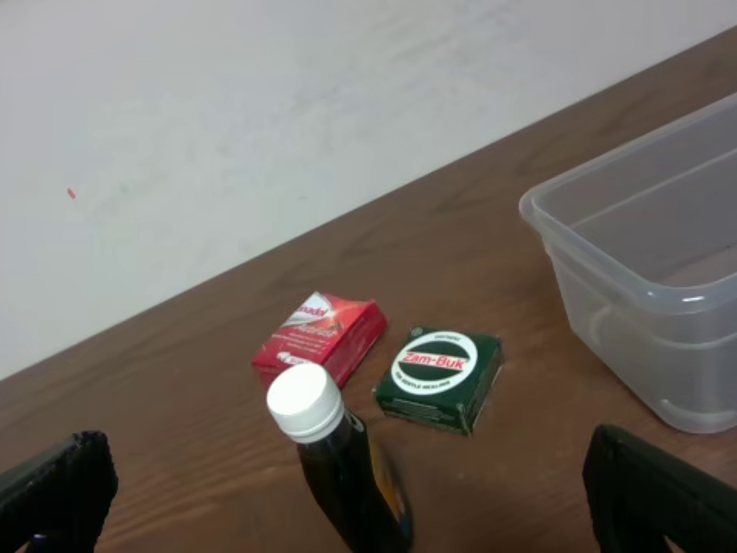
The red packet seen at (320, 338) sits 37.4 cm from the camera.
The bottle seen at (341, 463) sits 21.7 cm from the camera.
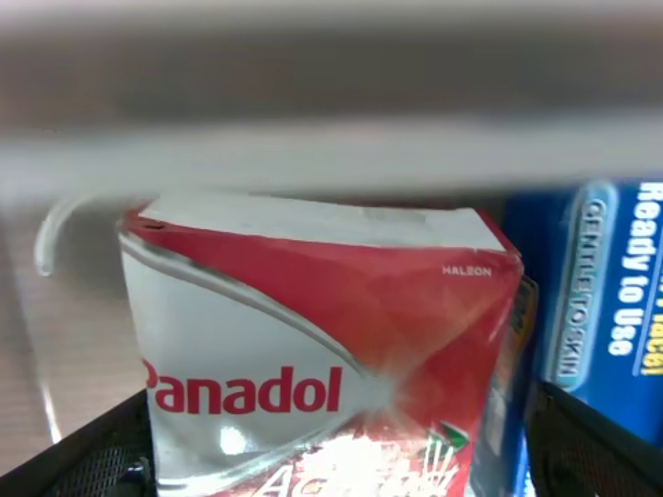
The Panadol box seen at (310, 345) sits 7.5 cm from the camera.
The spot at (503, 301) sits 7.7 cm from the camera.
